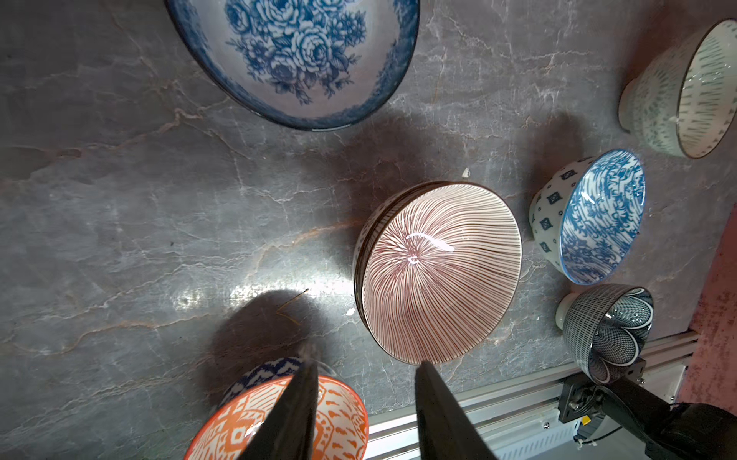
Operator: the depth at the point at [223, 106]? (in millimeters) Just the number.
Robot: 163
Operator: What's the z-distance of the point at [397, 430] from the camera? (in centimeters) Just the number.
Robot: 27.8
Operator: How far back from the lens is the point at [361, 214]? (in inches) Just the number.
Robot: 8.3
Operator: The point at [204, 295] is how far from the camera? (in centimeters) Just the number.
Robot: 18.2
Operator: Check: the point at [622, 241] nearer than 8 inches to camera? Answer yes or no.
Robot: No.
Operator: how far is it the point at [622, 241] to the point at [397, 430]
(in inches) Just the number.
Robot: 11.7
